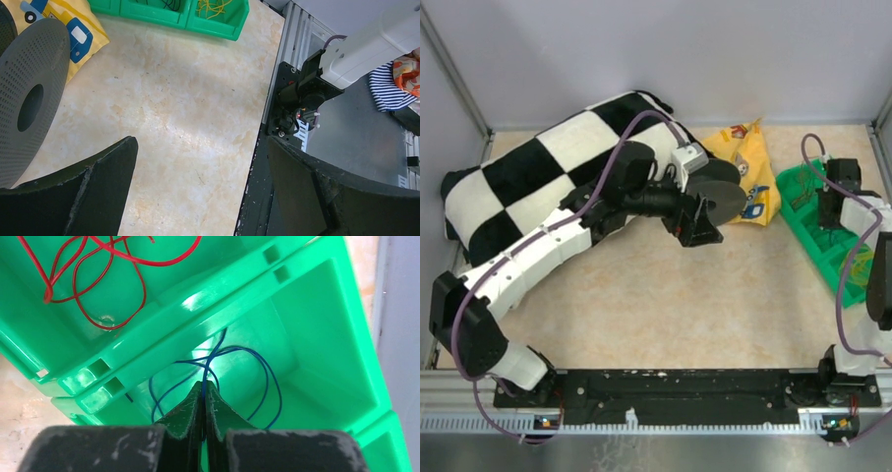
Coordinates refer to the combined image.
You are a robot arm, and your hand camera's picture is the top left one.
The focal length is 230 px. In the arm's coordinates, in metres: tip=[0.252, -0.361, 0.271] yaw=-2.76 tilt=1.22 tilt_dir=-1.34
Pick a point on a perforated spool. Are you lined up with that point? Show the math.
Perforated spool: at (12, 116)
Spot straight below the gripper: (144, 168)
Offset right in the picture ≈ -0.144 m
Offset up in the picture ≈ 0.032 m
Picture right, in the arm's axes = (cos(yaw), sin(yaw)) = (cos(-2.76), sin(-2.76)) = (-0.928, -0.372)
Picture up, in the arm's axes = (-sin(yaw), cos(yaw)) = (0.372, -0.928)
Move = offset right × picture right + offset up × picture up = -0.144 × (-0.928, -0.372) + 0.032 × (0.372, -0.928) = (0.146, 0.024) m
New position = tip + move = (0.252, -0.361) + (0.146, 0.024) = (0.398, -0.337) m
Distance to move = √(0.146² + 0.024²) = 0.148 m
Lined up (within 0.02 m)? 0.148 ≥ 0.02, so no
